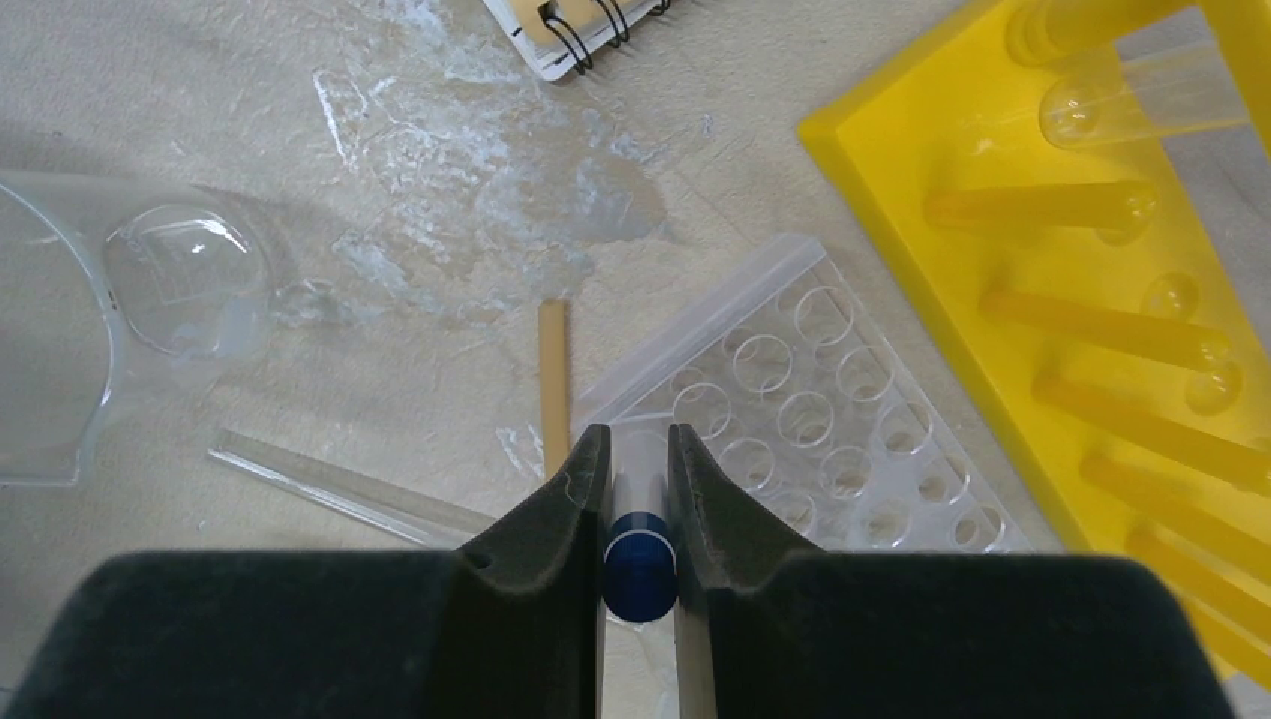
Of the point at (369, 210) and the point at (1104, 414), the point at (369, 210) is lower.
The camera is 18.7 cm above the tabletop.
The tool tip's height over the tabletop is 4.5 cm.
